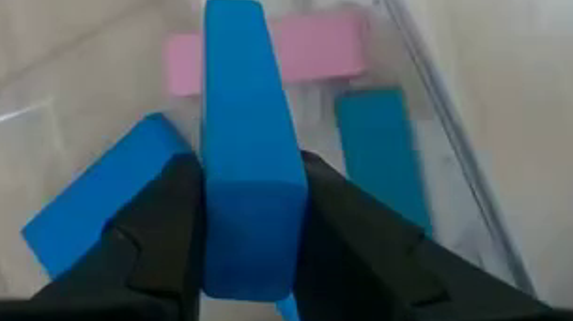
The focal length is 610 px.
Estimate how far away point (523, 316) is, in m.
0.042
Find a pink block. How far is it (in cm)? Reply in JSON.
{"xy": [318, 40], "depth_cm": 22.0}
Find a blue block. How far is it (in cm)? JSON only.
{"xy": [256, 188], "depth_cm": 8.8}
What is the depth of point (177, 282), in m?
0.062
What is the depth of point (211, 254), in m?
0.091
